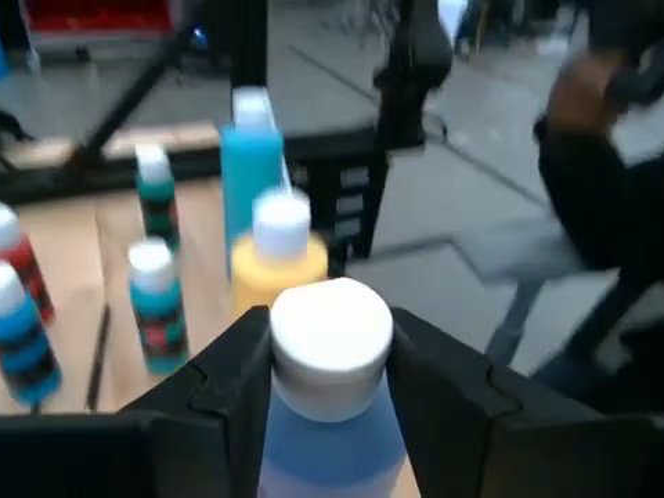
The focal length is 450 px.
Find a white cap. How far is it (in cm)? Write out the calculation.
Position in the image: (329, 316)
Opposite edges: (328, 280), (338, 421)
Apparent span = √((338 − 328)² + (421 − 280)²) = 141 px
Physical span ≈ 3.1 cm
Depth = focal length × physical span / apparent span = 450 × 3.1 / 141 = 9.9 cm
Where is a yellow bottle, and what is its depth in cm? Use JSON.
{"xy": [280, 255], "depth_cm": 21.9}
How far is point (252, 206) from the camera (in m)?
0.368
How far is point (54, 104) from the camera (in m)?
3.112
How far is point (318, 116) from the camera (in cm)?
320.7
